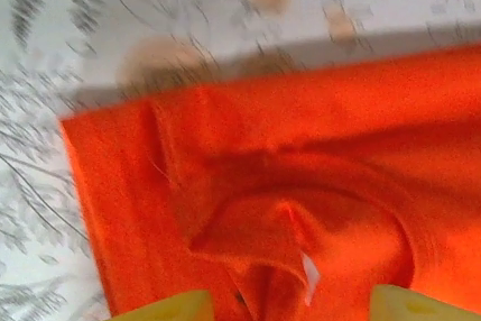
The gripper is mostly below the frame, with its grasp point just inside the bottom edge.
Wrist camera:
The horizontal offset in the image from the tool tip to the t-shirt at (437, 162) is 6.7 centimeters to the right.
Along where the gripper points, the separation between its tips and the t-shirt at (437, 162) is 10.6 centimeters.
